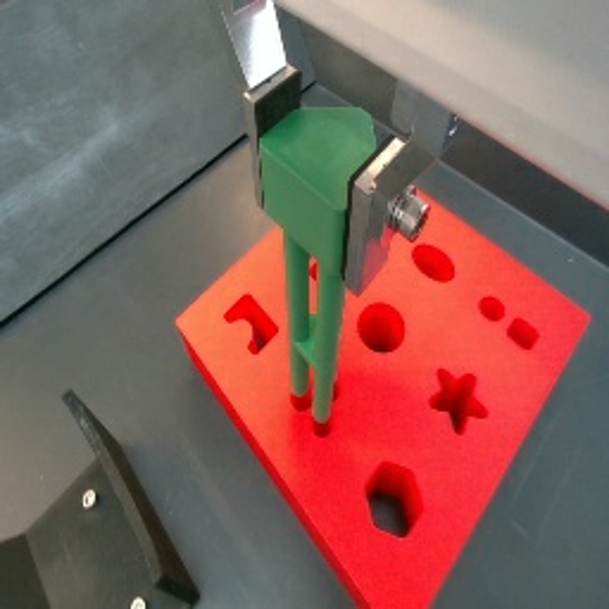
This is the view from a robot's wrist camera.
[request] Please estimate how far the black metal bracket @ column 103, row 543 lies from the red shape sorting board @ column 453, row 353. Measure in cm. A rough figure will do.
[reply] 27
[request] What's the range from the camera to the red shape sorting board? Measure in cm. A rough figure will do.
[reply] 27
